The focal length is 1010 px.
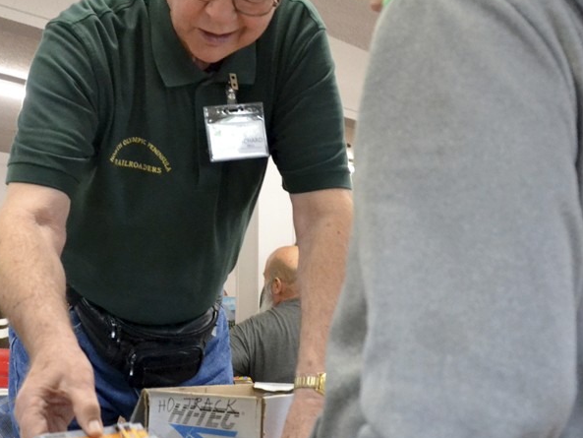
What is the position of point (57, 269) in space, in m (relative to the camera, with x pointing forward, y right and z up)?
(1.63, -0.38, -0.08)

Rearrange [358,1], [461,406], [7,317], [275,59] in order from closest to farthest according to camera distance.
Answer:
1. [461,406]
2. [7,317]
3. [275,59]
4. [358,1]

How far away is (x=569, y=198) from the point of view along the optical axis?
694 millimetres

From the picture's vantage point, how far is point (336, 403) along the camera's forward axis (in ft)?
2.55

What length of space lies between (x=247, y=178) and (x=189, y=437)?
500 mm

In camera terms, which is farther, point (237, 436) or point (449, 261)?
point (237, 436)

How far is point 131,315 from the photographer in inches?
72.6

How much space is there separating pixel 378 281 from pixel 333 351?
132mm

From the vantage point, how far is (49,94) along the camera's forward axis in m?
1.73

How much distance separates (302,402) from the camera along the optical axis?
158cm

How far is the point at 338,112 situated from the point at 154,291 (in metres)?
0.50

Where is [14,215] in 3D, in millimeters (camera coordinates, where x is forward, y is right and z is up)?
(1651, -460, 7)

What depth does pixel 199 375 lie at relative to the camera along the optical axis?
195 centimetres

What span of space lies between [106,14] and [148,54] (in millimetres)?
110

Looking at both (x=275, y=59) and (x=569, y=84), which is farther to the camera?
(x=275, y=59)

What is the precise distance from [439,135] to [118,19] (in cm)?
129

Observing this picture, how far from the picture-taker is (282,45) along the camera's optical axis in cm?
192

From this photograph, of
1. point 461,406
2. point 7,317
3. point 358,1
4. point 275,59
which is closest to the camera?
point 461,406

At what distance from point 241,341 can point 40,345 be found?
8.39 feet

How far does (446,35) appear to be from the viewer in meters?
0.71

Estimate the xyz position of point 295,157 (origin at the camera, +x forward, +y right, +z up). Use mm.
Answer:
(1945, 6, 117)

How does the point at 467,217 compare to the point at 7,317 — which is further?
the point at 7,317

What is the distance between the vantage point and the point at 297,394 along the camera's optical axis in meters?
1.61
